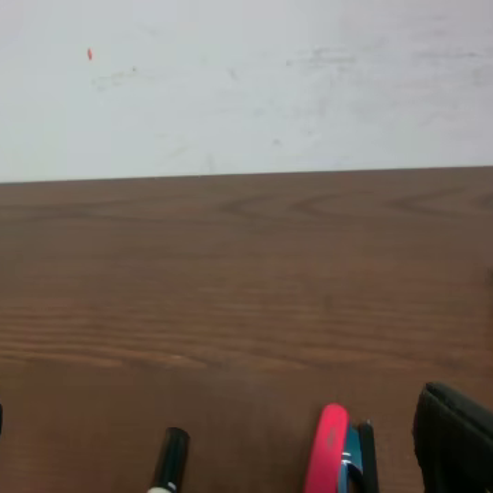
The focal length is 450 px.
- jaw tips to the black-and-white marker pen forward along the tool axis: 4.0 inches
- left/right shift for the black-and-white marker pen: 0.6 inches to the left
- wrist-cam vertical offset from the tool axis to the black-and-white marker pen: 5.7 inches down
